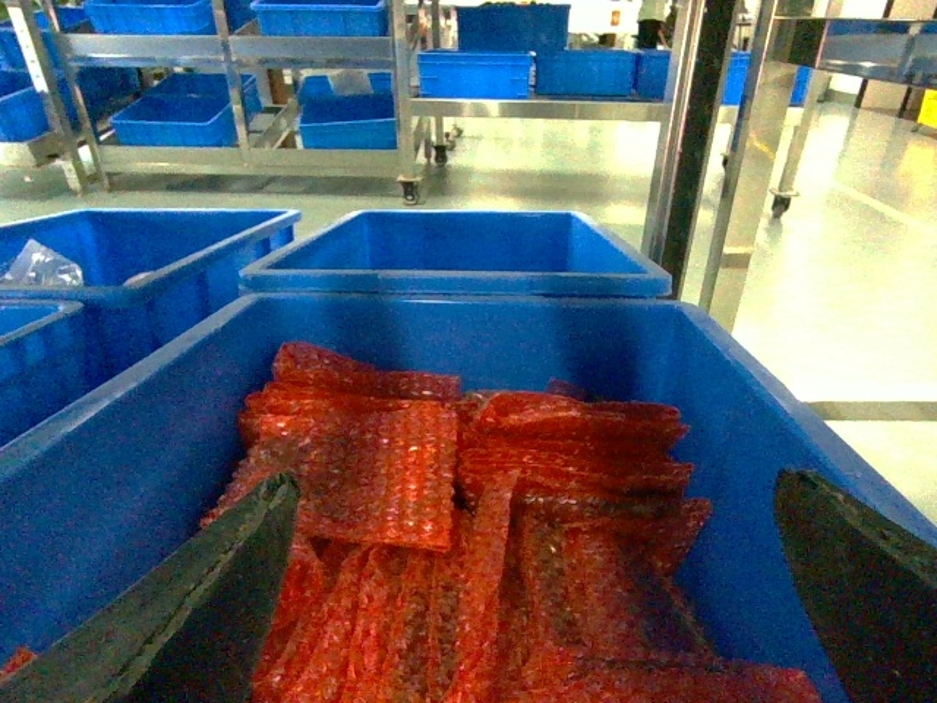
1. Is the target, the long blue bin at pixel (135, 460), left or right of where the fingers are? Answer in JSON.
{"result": "left"}
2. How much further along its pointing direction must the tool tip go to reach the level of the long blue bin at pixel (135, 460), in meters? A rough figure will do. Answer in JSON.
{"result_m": 0.15}
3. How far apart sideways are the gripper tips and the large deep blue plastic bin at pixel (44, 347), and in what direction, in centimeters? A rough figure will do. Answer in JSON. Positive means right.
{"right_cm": -31}
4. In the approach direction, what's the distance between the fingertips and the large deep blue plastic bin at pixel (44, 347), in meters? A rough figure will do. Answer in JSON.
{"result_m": 0.27}
